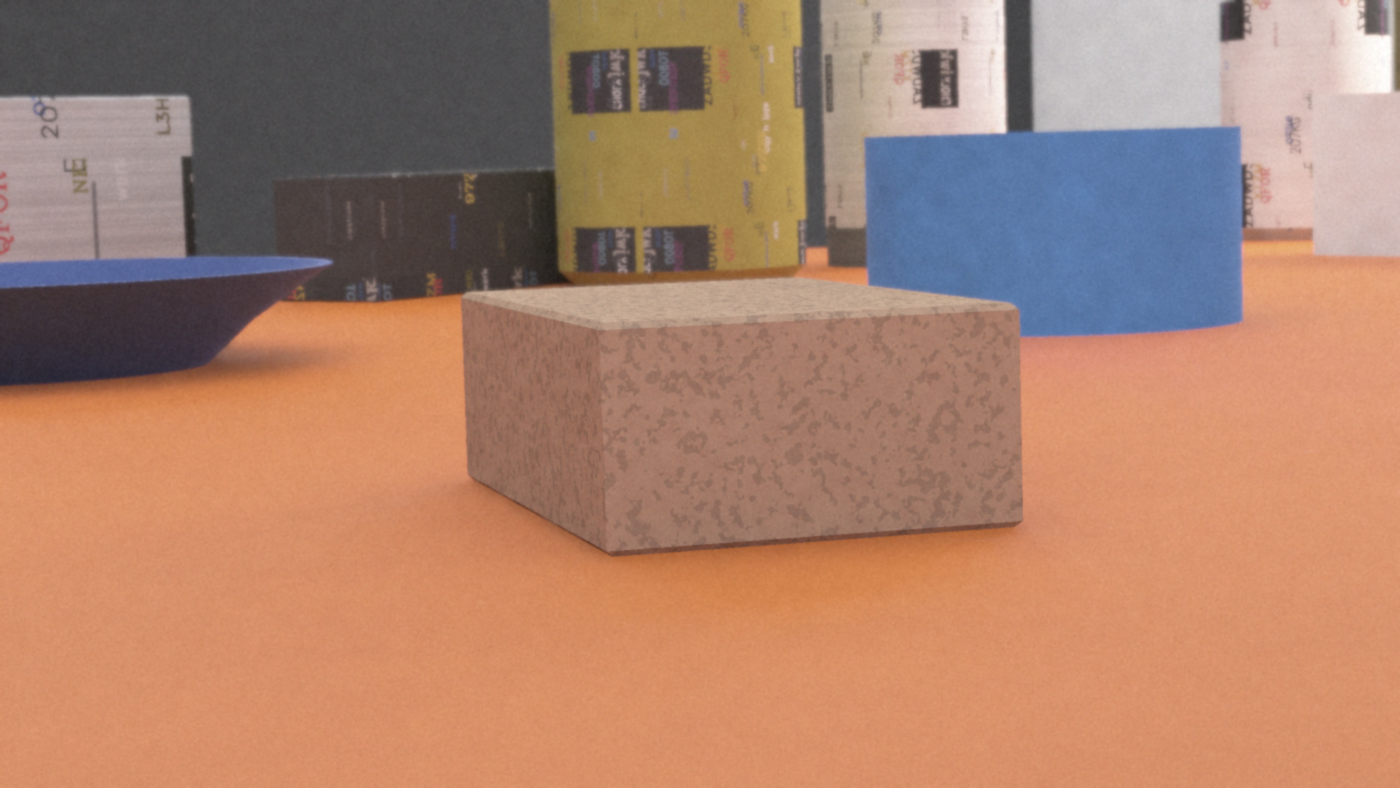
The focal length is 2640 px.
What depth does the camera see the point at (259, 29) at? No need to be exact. Approximately 2148 mm
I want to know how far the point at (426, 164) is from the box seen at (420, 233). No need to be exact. Approximately 1310 mm
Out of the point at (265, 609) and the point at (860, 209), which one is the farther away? The point at (860, 209)
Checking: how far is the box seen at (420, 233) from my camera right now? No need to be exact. Approximately 862 mm
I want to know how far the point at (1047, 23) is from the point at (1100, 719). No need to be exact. Approximately 3020 mm
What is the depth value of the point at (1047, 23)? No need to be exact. Approximately 3170 mm
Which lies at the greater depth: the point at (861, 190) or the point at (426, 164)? The point at (426, 164)
